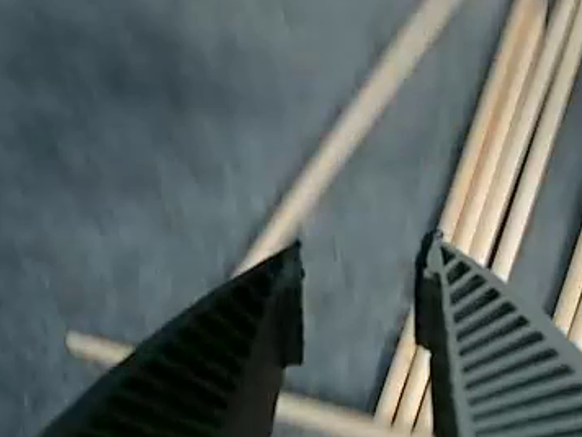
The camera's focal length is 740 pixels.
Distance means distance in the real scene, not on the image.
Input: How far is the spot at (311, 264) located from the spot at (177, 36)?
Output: 93mm
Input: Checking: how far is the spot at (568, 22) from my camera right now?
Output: 230mm
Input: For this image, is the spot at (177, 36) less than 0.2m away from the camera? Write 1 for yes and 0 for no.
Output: 0
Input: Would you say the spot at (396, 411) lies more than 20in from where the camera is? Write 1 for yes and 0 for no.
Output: 0
